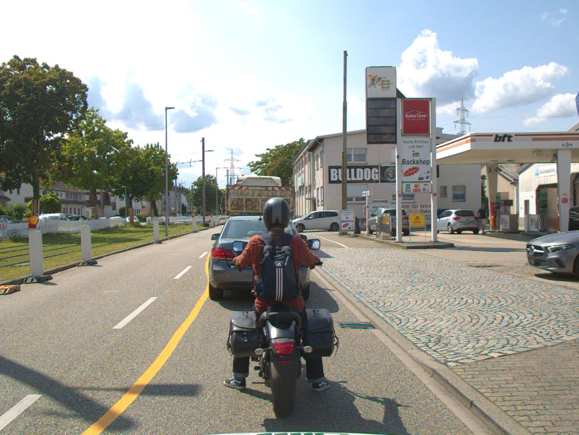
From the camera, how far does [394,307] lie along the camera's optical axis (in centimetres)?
957

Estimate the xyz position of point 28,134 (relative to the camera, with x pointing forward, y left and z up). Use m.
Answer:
(38.19, 17.23, 5.20)

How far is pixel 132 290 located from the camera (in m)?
12.0

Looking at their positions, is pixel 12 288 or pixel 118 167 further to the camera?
pixel 118 167

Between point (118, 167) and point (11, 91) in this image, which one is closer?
point (11, 91)

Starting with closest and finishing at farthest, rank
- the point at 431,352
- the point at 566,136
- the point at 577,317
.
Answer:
1. the point at 431,352
2. the point at 577,317
3. the point at 566,136

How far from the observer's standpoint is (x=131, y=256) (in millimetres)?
21176

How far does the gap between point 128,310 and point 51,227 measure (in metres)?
35.8

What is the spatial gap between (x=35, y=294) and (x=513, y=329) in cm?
908

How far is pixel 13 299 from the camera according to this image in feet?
36.5

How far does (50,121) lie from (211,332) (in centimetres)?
3568

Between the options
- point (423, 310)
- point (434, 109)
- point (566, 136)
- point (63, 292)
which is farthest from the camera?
point (566, 136)

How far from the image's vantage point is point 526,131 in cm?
2899

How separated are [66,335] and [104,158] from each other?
51.8 m

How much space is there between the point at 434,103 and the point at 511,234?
1043cm

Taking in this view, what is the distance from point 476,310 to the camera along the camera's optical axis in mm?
8927

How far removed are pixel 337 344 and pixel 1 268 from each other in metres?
15.7

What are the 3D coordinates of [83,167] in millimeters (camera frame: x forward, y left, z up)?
(53167, 18857, 4376)

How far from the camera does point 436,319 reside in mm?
8465

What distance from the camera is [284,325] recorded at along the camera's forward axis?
450 centimetres

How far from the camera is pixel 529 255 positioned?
523 inches

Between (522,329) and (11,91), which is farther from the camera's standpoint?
(11,91)

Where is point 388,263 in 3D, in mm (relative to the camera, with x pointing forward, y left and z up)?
(16842, -2831, -1256)
